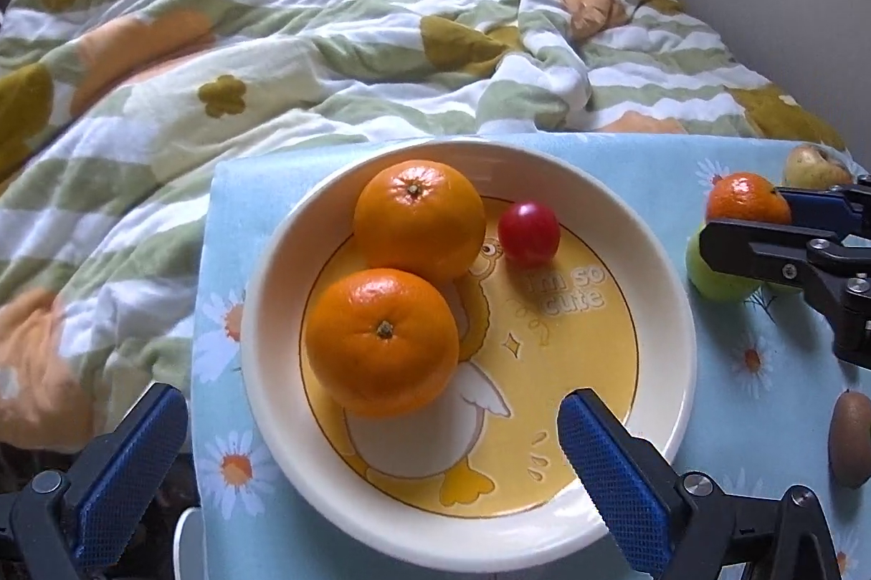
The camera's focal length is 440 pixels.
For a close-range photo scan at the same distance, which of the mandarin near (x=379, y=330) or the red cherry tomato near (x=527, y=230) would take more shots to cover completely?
the mandarin
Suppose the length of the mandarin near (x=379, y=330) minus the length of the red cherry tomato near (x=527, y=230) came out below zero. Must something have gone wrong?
yes
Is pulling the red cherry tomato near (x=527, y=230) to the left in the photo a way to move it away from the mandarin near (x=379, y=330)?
no
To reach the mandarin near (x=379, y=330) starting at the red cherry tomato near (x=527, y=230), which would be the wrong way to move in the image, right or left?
right
